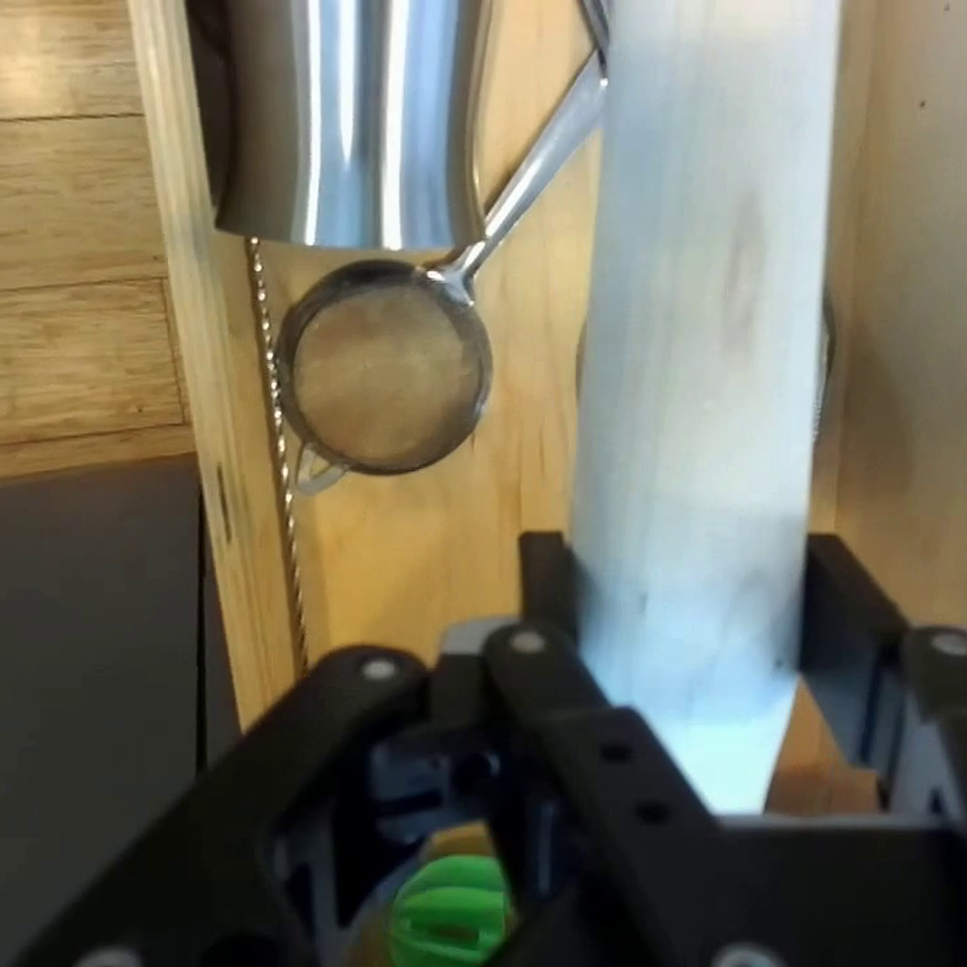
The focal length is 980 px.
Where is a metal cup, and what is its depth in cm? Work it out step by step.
Pixel: (356, 71)
Edges: (232, 117), (475, 126)
Apparent size = √((475 - 232)² + (126 - 117)²) = 243 px
Real size ≈ 6.8 cm
Depth = focal length · real size / apparent size = 980 · 6.8 / 243 = 27.4 cm
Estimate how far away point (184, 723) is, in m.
0.485
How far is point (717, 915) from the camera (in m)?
0.073
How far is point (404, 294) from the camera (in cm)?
34.3
